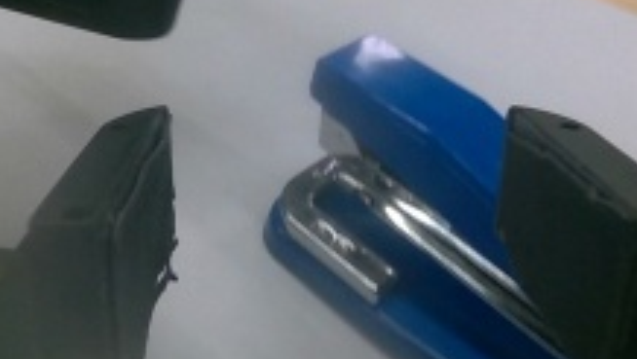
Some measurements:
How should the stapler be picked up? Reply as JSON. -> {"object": "stapler", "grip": "firm, across the body", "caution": "the arms are hinged, so avoid squeezing them together in case a staple comes out"}
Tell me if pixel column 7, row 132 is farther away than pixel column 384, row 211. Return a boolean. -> true
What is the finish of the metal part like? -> It is shiny and silvery, with bright reflections along it.
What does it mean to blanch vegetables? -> Boil briefly, then cool in ice water
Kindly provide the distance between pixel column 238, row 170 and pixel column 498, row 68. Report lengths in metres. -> approx. 0.125 m
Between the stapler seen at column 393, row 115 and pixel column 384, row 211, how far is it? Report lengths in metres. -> approx. 0.030 m
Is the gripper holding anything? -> No, its jaws are open and don't appear to be gripping anything.
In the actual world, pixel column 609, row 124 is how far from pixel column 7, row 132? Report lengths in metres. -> approx. 0.229 m
